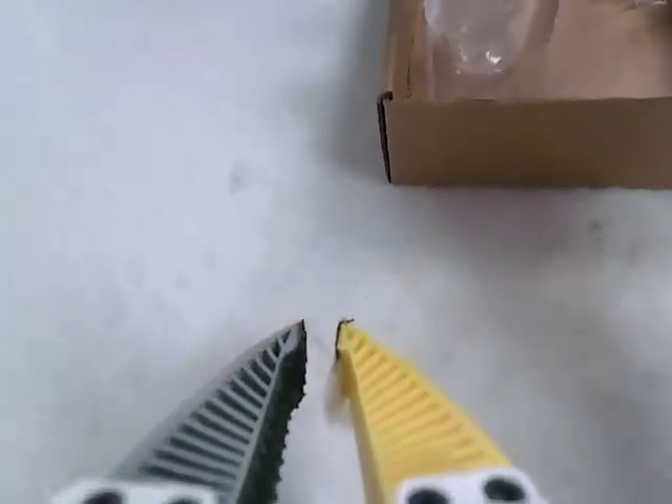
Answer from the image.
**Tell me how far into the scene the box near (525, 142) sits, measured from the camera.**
Roughly 17.3 cm.

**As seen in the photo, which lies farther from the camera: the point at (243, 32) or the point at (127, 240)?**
The point at (243, 32).

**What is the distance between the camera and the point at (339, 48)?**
Roughly 26.2 cm.

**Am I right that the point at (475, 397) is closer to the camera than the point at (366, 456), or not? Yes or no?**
No.

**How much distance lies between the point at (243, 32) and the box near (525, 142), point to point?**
Roughly 18.8 cm.

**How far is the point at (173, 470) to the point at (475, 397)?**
Roughly 10.8 cm.

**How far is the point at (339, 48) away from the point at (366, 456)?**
Roughly 22.6 cm.

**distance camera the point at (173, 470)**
Roughly 8.1 cm.

